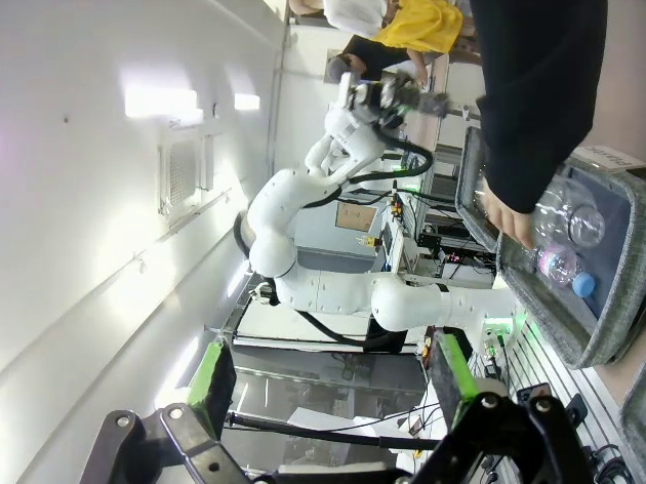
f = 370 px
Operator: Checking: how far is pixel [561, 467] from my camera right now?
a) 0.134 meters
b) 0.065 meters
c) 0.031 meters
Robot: b
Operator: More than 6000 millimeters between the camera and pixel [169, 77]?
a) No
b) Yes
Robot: a
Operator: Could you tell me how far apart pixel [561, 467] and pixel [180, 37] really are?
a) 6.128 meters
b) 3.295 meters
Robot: b
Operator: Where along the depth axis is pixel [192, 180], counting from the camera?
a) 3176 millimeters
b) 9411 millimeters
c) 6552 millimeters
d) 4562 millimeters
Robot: a
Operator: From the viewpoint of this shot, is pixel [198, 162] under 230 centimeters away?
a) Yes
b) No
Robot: b
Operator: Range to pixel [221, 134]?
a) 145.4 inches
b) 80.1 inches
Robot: a
